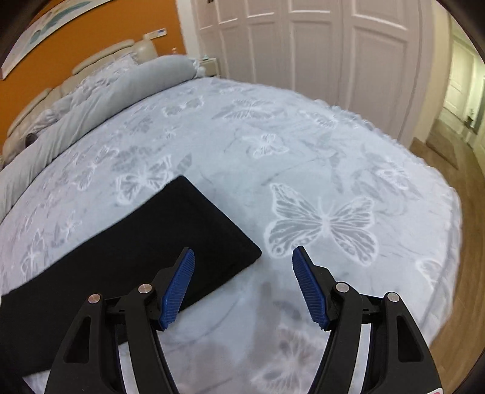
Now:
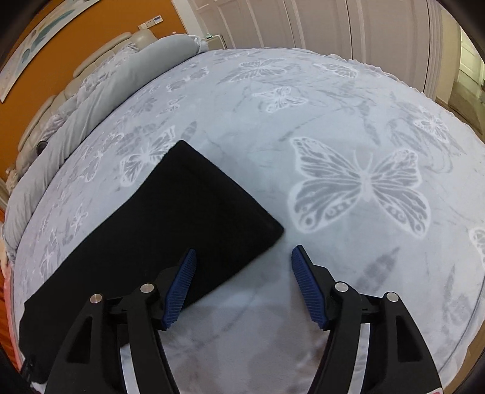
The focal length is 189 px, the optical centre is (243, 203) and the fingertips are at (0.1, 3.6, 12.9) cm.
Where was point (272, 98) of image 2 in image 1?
[259, 144]
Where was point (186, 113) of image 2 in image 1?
[182, 144]
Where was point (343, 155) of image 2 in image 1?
[310, 201]
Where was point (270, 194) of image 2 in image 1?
[251, 228]
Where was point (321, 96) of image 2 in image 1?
[301, 146]
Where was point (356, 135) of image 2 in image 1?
[324, 184]
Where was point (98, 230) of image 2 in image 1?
[94, 241]
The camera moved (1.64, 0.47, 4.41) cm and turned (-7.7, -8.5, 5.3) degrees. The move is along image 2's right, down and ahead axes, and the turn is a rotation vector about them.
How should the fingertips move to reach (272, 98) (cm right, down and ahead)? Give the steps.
Same point in image 1: (259, 144)
Lens distortion: too large to triangulate
Depth: about 21.7 cm
Right of the camera: about 3.8 cm
Down from the camera: about -13.8 cm
Offset = (right, down, depth) - fingertips = (3.8, -13.8, 21.7) - (0.1, 3.6, 12.9) = (3.7, -17.4, 8.8) cm
Is that point where the fingertips would close? no
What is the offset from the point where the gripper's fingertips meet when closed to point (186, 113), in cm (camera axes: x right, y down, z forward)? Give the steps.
Same point in image 1: (182, 144)
Lens distortion: too large to triangulate
Depth: about 26.5 cm
Right of the camera: about -9.0 cm
Down from the camera: about -14.4 cm
Offset = (right, down, depth) - fingertips = (-9.0, -14.4, 26.5) - (0.1, 3.6, 12.9) = (-9.1, -18.0, 13.6) cm
Is that point where the fingertips would close? no
